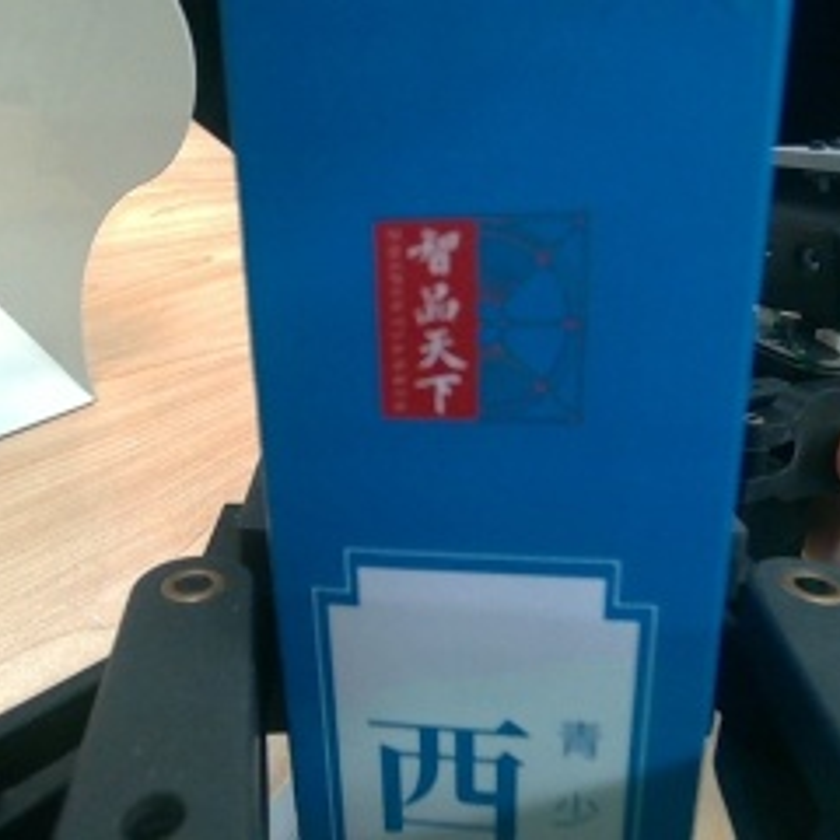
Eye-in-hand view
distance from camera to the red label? Approximately 2.2 inches.
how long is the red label Approximately 0.6 inches.
